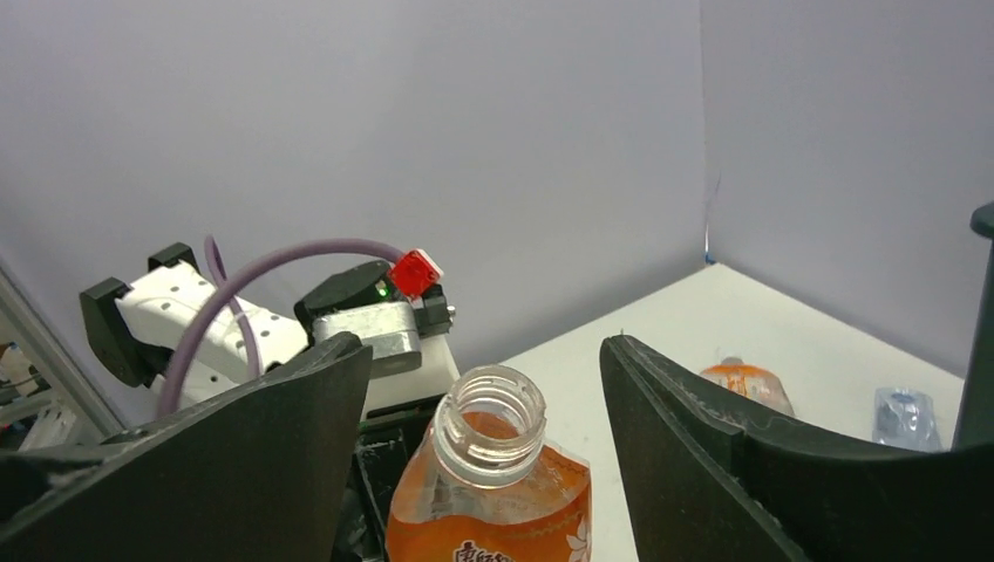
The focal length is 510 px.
Measure the gap from the fingertips to the bottle at (491, 497).
(A) 4.2 centimeters (B) 8.3 centimeters (C) 5.9 centimeters
A
